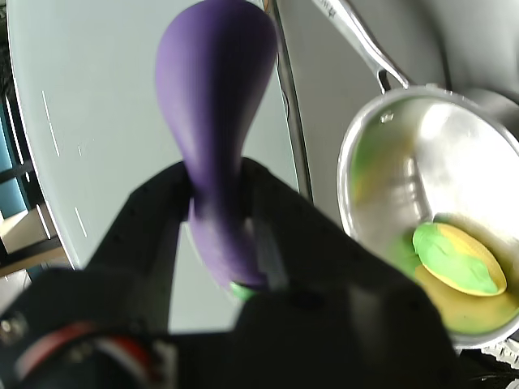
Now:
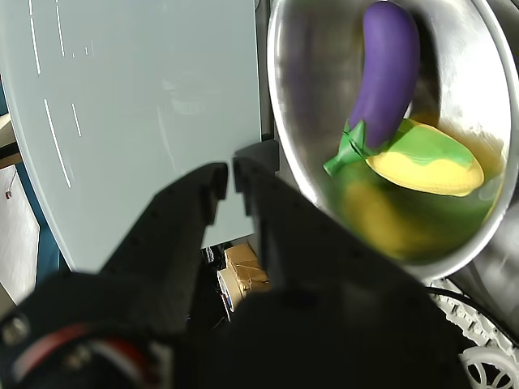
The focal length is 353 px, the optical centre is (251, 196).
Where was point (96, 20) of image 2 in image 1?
[143, 151]
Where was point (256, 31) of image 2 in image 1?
[292, 145]
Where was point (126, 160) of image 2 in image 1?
[190, 283]
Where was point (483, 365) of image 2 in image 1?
out of view
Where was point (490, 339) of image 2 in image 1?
out of view
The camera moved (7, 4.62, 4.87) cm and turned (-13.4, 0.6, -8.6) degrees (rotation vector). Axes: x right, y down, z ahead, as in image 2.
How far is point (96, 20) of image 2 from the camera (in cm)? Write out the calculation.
Same point in image 1: (143, 151)
Lens distortion: too large to triangulate
Depth ~ 35.7 cm
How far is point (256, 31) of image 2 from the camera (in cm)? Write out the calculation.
Same point in image 1: (292, 145)
Lens distortion: too large to triangulate
Depth ~ 44.9 cm
